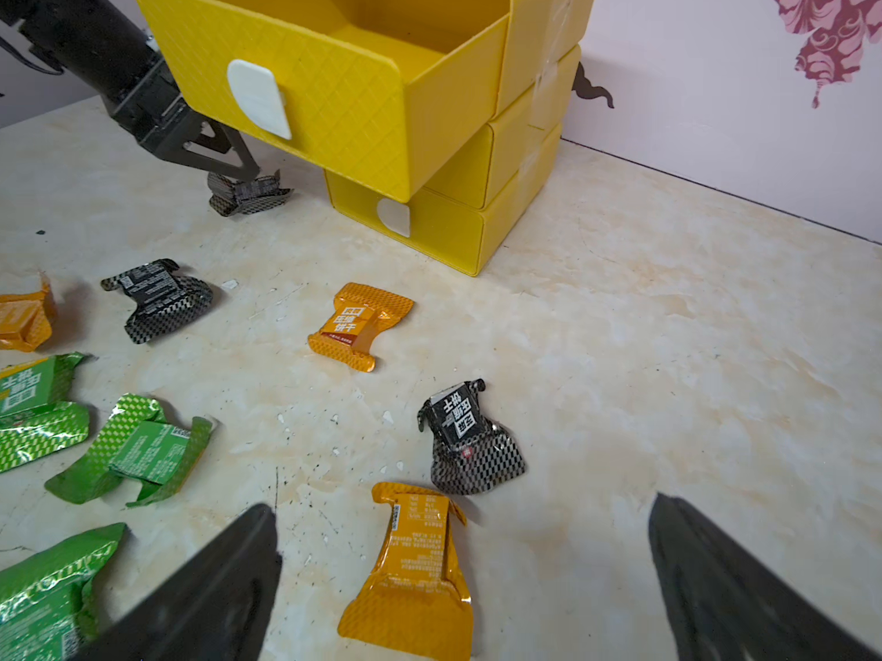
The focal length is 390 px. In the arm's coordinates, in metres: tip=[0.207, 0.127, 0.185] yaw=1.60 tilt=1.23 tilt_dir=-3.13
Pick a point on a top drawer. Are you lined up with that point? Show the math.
Top drawer: pixel (347, 17)
Spot straight below the gripper: (450, 619)
Gap right in the image ≈ -0.111 m
Gap up in the image ≈ 0.376 m
Image right, in the arm's axes = (cos(yaw), sin(yaw)) = (cos(1.60), sin(1.60)) = (-0.029, 1.000)
Image up, in the arm's axes = (-sin(yaw), cos(yaw)) = (-1.000, -0.029)
Move = gap right * image right + gap up * image up = -0.111 * (-0.029, 1.000) + 0.376 * (-1.000, -0.029) = (-0.373, -0.122) m
New position = tip + move = (0.207, 0.127) + (-0.373, -0.122) = (-0.166, 0.005) m
Distance to move = sqrt((-0.373)^2 + (-0.122)^2) = 0.392 m
Lined up (within 0.02 m)? 0.392 >= 0.02, so no
